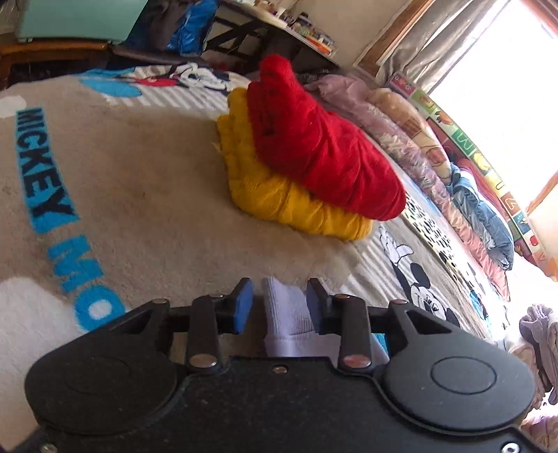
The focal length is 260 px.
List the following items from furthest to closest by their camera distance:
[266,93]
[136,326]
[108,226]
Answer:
[266,93] > [108,226] > [136,326]

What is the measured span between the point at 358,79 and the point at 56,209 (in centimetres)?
155.7

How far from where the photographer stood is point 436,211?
944 millimetres

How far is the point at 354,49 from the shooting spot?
55.34 inches

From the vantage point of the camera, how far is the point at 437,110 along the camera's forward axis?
1244mm

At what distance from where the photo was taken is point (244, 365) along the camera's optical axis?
6.0cm

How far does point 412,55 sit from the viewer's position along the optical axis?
3.748 feet

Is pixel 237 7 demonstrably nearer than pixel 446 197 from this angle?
Yes

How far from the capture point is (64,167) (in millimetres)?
144

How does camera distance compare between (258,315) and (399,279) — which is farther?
(399,279)

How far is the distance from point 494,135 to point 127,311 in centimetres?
182.8

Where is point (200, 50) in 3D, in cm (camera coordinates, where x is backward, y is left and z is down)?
(-88.0, 33.7, -73.5)

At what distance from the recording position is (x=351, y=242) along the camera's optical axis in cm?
32.3

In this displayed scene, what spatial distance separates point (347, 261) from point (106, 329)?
10.20 inches

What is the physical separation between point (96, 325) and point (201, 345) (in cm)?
8.7

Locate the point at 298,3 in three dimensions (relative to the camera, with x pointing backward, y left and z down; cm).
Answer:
(-142.5, -13.7, -166.7)

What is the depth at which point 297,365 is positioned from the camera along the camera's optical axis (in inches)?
2.38

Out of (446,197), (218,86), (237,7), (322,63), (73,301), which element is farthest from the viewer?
(322,63)

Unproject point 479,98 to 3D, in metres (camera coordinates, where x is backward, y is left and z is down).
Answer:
(-1.094, -1.214, -0.773)

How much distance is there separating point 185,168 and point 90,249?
0.415 ft

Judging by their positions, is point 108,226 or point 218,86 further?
point 218,86

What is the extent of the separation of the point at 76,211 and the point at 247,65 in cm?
194.6

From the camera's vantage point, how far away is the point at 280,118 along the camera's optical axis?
0.631 feet
